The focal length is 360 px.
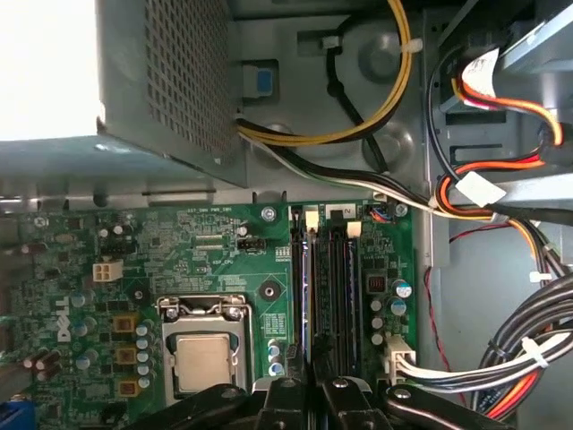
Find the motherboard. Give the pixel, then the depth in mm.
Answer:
(216, 260), 200 mm

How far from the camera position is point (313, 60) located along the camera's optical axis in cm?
20.4

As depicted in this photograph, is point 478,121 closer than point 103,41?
No

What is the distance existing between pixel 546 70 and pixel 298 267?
0.138m

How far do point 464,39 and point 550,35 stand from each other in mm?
29

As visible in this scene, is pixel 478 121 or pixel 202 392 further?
pixel 478 121

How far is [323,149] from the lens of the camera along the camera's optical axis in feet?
0.665

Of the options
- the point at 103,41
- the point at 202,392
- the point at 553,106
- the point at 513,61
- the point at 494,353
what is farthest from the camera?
the point at 553,106

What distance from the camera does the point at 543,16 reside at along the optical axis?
0.113 metres

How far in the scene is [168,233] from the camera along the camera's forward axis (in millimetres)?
201

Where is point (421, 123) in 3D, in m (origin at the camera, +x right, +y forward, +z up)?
(0.078, 0.203, 0.055)

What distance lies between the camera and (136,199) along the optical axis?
0.206m

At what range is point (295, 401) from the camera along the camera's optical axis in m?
0.091

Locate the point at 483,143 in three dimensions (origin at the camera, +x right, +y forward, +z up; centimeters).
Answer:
(11.0, 19.6, 4.2)

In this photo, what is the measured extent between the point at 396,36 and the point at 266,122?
0.089 meters

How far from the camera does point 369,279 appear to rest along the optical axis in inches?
7.46

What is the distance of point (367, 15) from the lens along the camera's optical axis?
19.9 centimetres

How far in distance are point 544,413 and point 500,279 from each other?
0.089 metres
